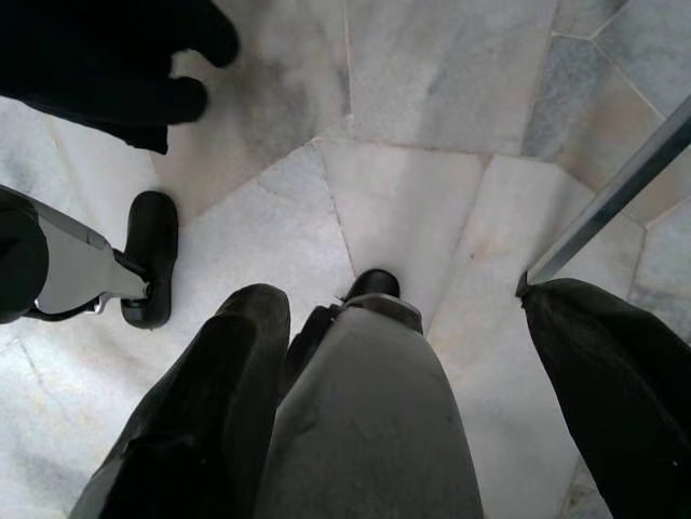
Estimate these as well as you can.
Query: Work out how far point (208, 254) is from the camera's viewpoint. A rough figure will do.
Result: 25 in
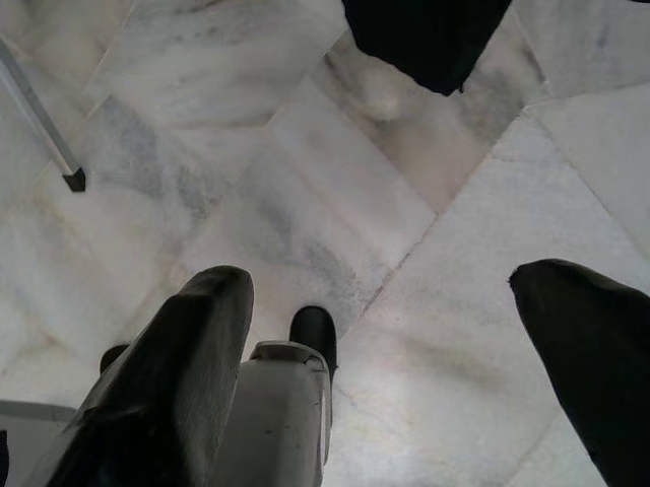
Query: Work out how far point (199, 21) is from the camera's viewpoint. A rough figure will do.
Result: 27 in
